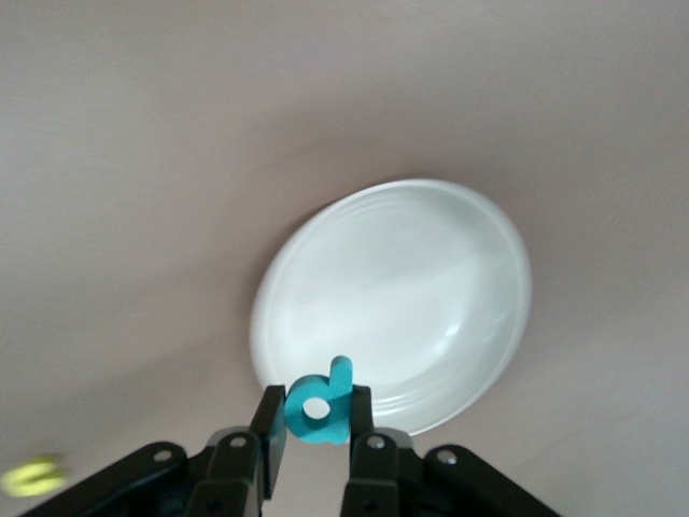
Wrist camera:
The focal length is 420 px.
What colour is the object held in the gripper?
The object held in the gripper is teal.
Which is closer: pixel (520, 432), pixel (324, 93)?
Pixel (324, 93) is closer to the camera.
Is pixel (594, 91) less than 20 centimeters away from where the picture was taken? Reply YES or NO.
NO
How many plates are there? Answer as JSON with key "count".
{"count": 1}
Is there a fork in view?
No, there isn't.
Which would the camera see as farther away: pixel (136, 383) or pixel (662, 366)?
Pixel (662, 366) is the more distant one.
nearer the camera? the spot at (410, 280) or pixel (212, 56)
That's pixel (212, 56).
